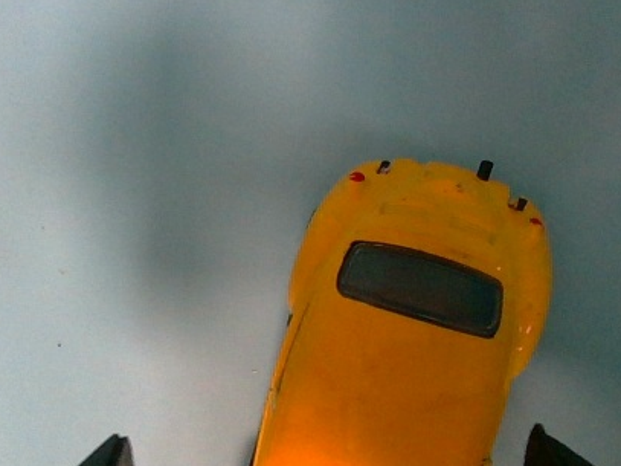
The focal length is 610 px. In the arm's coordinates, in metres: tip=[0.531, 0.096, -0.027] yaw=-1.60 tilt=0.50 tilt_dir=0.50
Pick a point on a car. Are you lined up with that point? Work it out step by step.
Car: pixel (418, 291)
Going straight down, the gripper lands at: (316, 439)
Error right in the picture ~ 0.015 m
Error up in the picture ~ 0.025 m
Picture right, in the arm's axes = (cos(yaw), sin(yaw)) = (cos(-1.60), sin(-1.60)) = (-0.029, -1.000)
Picture up, in the arm's axes = (-sin(yaw), cos(yaw)) = (1.000, -0.029)
Move = error right * picture right + error up * picture up = 0.015 * (-0.029, -1.000) + 0.025 * (1.000, -0.029) = (0.025, -0.016) m
Goal = tip + move = (0.531, 0.096) + (0.025, -0.016) = (0.556, 0.080) m
Length of the move = sqrt(0.025**2 + (-0.016)**2) = 0.030 m
Lined up (within 0.02 m)? 0.030 >= 0.02, so no
